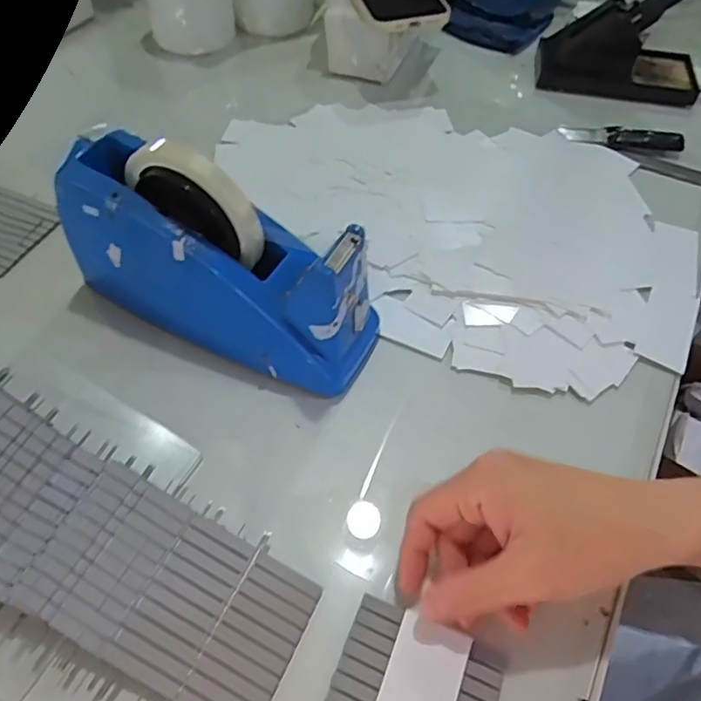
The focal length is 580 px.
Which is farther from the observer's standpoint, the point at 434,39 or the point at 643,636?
the point at 434,39

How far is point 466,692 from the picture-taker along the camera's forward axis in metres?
0.282

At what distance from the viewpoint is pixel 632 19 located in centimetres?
55.2

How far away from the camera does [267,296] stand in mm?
351

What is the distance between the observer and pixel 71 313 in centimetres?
41.3

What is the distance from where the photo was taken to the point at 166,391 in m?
0.373

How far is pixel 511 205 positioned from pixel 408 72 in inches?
10.49

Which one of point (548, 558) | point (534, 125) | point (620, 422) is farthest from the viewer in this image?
point (534, 125)

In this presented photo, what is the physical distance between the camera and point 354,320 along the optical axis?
361mm

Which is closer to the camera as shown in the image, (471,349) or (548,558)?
(548,558)

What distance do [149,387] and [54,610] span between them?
0.140 metres

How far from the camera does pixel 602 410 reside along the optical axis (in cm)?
38.2

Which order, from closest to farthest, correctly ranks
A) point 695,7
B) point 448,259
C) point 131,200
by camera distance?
point 131,200 → point 448,259 → point 695,7

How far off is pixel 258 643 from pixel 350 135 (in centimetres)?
42.5

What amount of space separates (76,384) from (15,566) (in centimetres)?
12.4

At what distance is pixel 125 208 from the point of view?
0.344m

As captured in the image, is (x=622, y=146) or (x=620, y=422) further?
(x=622, y=146)

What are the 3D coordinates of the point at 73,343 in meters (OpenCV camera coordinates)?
(-0.191, -0.005, 0.396)

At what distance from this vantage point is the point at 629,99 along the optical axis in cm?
59.3

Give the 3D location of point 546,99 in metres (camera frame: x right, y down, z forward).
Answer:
(0.200, -0.256, 0.587)

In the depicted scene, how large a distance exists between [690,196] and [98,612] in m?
0.564

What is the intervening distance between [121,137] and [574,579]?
0.364m

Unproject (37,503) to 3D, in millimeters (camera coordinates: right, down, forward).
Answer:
(-162, 79, 298)
